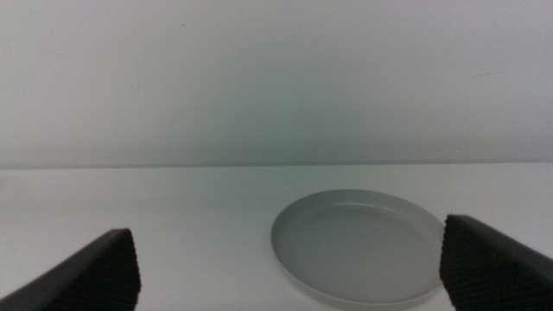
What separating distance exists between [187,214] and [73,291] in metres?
0.42

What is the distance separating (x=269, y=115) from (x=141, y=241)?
0.962 ft

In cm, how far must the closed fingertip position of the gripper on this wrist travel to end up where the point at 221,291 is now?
27.8

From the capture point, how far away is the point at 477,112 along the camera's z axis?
2.101 feet

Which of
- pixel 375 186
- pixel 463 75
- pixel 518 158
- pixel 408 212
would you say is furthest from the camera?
pixel 518 158

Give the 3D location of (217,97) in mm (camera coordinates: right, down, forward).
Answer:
(-86, -97, 626)

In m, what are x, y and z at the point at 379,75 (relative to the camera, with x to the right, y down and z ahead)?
(0.171, -0.128, 0.614)

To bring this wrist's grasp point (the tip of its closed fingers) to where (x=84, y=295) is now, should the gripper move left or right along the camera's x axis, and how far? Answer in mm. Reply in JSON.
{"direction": "left", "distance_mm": 50}

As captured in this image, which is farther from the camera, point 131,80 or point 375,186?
point 131,80

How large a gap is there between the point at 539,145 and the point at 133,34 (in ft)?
2.26

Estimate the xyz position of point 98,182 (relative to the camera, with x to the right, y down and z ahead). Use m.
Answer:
(-0.252, 0.037, 0.576)

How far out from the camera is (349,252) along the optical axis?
1.403 ft

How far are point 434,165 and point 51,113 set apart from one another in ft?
2.04

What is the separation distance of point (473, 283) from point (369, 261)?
12.60 inches

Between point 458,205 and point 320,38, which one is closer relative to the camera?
point 458,205

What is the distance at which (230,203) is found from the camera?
522 millimetres

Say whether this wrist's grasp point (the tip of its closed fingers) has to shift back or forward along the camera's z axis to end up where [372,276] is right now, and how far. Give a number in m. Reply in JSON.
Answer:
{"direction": "forward", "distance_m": 0.275}

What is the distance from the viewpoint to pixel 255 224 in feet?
1.56

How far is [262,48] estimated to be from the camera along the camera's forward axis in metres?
0.59

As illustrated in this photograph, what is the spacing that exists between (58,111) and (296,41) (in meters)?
0.40

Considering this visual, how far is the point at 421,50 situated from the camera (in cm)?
59.8

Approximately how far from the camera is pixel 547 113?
0.64 meters

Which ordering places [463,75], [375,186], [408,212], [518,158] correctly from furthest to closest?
1. [518,158]
2. [463,75]
3. [375,186]
4. [408,212]

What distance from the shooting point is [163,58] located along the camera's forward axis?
600 mm

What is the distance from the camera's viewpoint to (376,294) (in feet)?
1.22

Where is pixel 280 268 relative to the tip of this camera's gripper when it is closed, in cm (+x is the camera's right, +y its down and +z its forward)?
(0.3, 8.2, 28.4)

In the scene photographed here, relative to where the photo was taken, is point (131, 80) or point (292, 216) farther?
point (131, 80)
